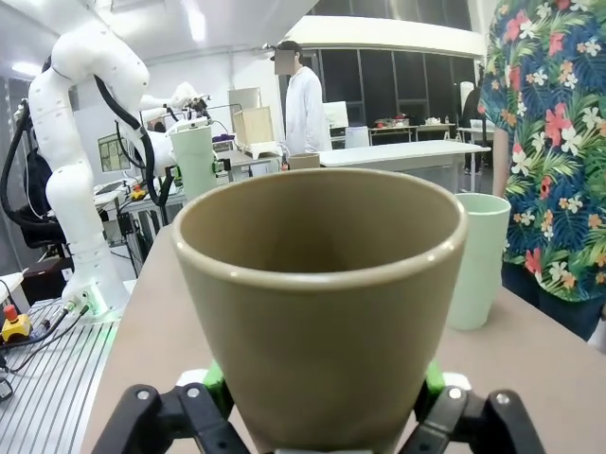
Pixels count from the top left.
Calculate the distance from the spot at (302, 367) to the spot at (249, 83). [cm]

562.1 centimetres.

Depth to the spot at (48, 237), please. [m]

2.308 metres.

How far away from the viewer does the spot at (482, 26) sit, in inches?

189.3 inches.

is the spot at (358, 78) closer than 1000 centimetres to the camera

Yes.

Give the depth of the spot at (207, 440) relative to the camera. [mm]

72 millimetres.

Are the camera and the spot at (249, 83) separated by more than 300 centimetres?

Yes.

